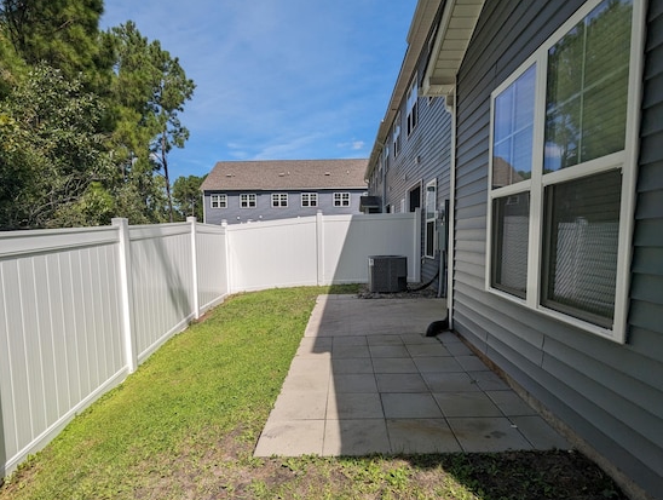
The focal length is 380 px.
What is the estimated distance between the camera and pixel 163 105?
27166 millimetres

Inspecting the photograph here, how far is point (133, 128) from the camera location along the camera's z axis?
648 inches

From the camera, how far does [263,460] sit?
2318mm

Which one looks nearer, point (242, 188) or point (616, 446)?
point (616, 446)

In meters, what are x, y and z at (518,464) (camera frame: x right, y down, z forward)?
(1.12, 1.28, 2.23)

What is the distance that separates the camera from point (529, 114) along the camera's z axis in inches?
119

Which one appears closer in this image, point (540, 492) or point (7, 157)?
point (540, 492)

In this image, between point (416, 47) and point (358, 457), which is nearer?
point (358, 457)

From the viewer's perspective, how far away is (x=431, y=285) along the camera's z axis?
8505mm

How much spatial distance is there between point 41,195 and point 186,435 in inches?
398

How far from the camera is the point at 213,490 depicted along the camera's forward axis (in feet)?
6.77

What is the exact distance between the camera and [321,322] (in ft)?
19.4

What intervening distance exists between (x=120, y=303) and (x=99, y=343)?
0.53 metres

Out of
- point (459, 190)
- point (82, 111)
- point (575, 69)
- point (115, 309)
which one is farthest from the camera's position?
point (82, 111)

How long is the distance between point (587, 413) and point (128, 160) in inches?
716

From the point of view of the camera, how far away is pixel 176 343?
16.8 feet

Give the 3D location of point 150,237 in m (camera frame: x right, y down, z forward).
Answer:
(-2.25, -0.14, 4.67)

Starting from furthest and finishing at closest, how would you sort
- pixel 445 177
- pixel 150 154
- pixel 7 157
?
pixel 150 154 > pixel 7 157 > pixel 445 177

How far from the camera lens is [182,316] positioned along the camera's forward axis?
5.84m

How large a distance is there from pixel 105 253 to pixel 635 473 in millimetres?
4245

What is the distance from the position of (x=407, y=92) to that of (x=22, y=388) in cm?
1114

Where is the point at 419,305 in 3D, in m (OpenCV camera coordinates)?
(1.58, 1.02, 6.85)

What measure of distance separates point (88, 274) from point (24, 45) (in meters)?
13.6
